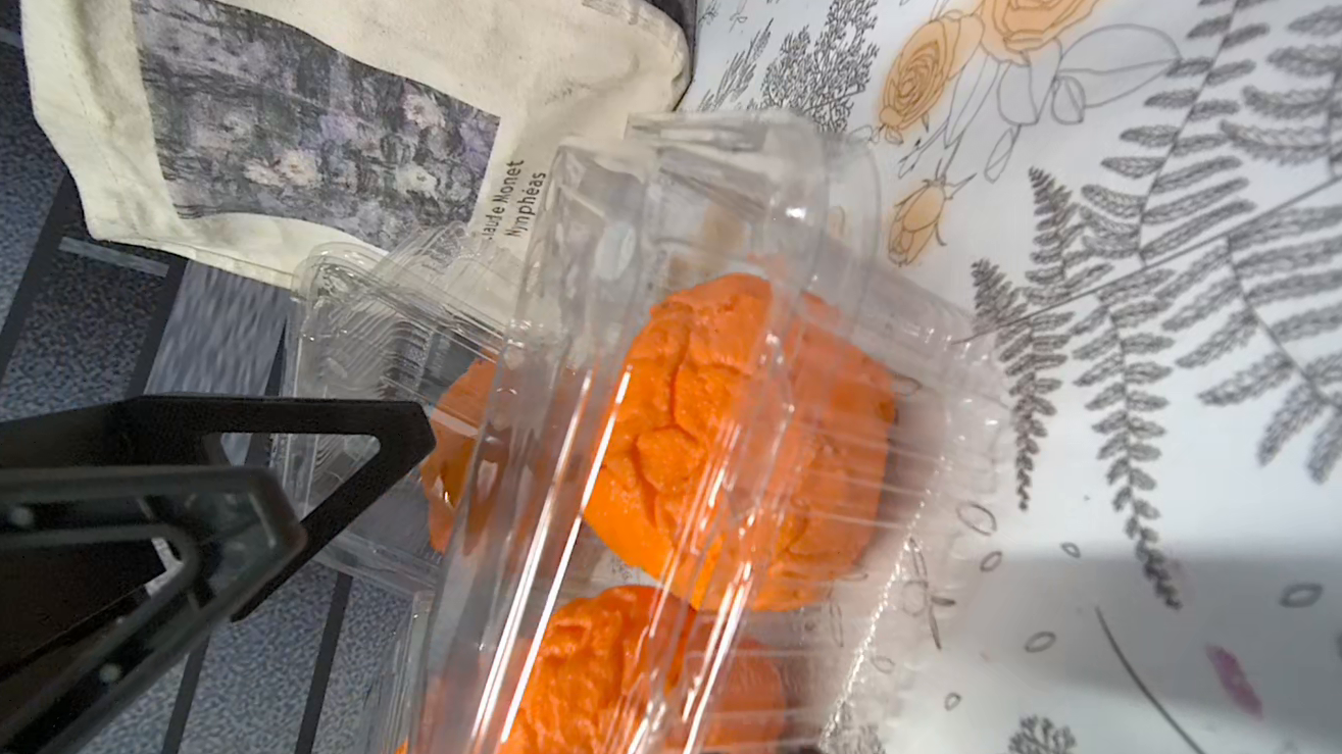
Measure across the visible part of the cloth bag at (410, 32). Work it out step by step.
Physical span ≈ 31.1 cm
Endpoints: (23, 32), (684, 32)
Apparent span = 684 − 23 = 661 px
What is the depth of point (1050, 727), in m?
0.11
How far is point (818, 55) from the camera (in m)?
0.23
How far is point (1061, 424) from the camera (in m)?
0.12
